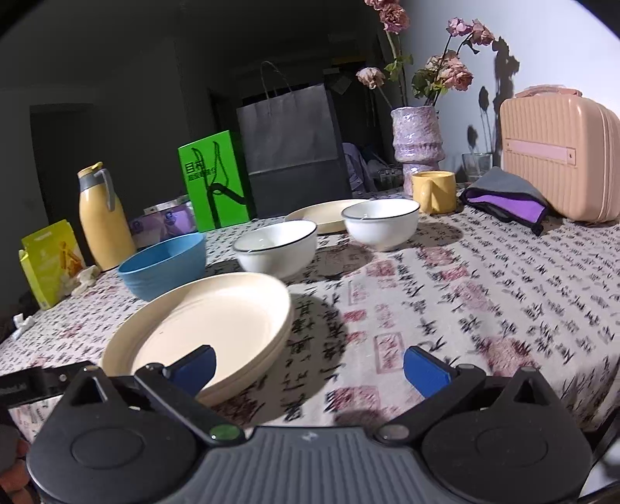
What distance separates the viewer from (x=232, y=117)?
12.657 feet

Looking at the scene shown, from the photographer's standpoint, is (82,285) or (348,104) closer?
(82,285)

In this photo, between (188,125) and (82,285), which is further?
(188,125)

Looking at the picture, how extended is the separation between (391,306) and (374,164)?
2.279m

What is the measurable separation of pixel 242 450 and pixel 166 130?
340.1 centimetres

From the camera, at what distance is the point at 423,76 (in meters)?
0.545

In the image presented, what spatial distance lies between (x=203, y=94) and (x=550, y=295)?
12.976 feet

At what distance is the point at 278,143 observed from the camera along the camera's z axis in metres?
0.700

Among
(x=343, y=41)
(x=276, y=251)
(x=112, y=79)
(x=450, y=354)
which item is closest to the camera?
(x=450, y=354)

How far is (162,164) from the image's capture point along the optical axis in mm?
2724

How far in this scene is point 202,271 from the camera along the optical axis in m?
0.403

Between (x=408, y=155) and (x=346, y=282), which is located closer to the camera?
(x=346, y=282)

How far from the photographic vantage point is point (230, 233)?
72.3cm

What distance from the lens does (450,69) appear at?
1.484 ft

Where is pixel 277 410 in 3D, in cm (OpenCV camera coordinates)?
(-2.4, 9.2, 18.9)

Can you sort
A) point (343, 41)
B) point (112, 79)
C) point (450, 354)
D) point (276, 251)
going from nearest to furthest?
point (450, 354) < point (276, 251) < point (112, 79) < point (343, 41)

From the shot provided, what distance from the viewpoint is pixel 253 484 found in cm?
4.1

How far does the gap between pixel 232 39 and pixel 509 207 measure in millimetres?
4213

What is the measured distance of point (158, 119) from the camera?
2.499 meters

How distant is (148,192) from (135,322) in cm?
324.3

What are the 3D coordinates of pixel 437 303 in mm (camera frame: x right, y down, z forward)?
(126, 23, 267)

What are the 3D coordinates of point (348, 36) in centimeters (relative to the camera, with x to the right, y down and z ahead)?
(48.7, -311.2, 266.9)

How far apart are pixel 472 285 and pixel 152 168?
339.8 cm
